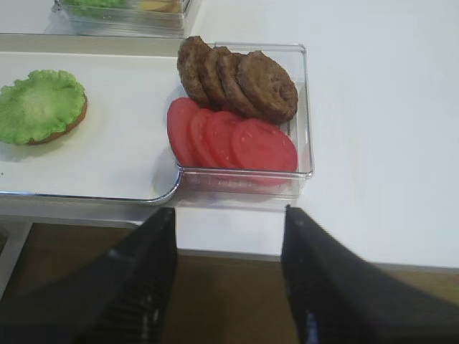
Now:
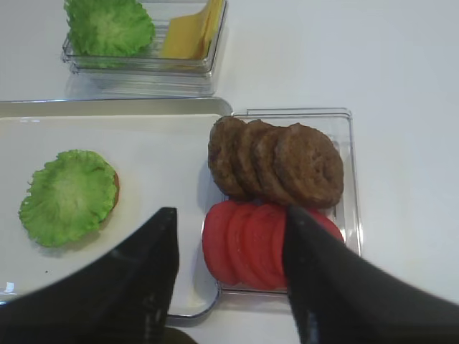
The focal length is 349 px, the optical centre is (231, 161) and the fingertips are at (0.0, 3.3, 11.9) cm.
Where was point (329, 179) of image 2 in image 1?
[285, 99]
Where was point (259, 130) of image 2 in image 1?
[225, 52]
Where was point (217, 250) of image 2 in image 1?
[180, 132]
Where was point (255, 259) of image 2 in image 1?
[215, 147]
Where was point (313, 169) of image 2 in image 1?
[271, 87]
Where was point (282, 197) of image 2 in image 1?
[243, 102]
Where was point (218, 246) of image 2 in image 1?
[180, 129]
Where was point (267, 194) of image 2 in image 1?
[229, 99]
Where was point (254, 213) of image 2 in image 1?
[217, 114]
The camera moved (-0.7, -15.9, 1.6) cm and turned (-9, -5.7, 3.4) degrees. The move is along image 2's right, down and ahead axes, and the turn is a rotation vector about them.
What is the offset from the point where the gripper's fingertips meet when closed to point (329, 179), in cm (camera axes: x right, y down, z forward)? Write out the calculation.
Same point in image 1: (285, 99)
Lens distortion: small
Without the rotation = (285, 99) rotated by (9, 5.7, -3.4) degrees = (319, 34)
Shift in y = 34 - 179 = -145 px
Pixels from centre = 34 - 161 = -127 px
Depth = (focal length · move down - pixels from centre · move ahead) / shift = (349 · (-15.9) - (-127) · 1.6) / (-145) = (-5549.1 - (-203.2)) / (-145) = -5345.9 / (-145) = 36.9 cm
Right of the camera = (x - centre x) · depth / focal length = (329 - 231) · 36.9 / 349 = 10.4 cm
Down from the camera = (y - centre y) · depth / focal length = (179 - 161) · 36.9 / 349 = 1.9 cm
From the fingertips = (right, down, depth) - fingertips = (10.4, 1.9, 36.9) - (0.0, 3.3, 11.9) = (10.4, -1.4, 25.0) cm
If I closed now, would that point be between the fingertips? no
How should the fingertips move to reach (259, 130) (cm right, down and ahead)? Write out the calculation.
Same point in image 1: (225, 52)
Lens distortion: small
Without the rotation = (225, 52) rotated by (9, 5.7, -3.4) degrees = (252, -13)
Shift in y = -13 - 130 = -143 px
Pixels from centre = -13 - 161 = -174 px
Depth = (focal length · move down - pixels from centre · move ahead) / shift = (349 · (-15.9) - (-174) · 1.6) / (-143) = (-5549.1 - (-278.4)) / (-143) = -5270.7 / (-143) = 36.9 cm
Right of the camera = (x - centre x) · depth / focal length = (259 - 231) · 36.9 / 349 = 3.0 cm
Down from the camera = (y - centre y) · depth / focal length = (130 - 161) · 36.9 / 349 = -3.3 cm
From the fingertips = (right, down, depth) - fingertips = (3.0, -3.3, 36.9) - (0.0, 3.3, 11.9) = (3.0, -6.6, 25.0) cm
If I closed now, would that point be between the fingertips? no
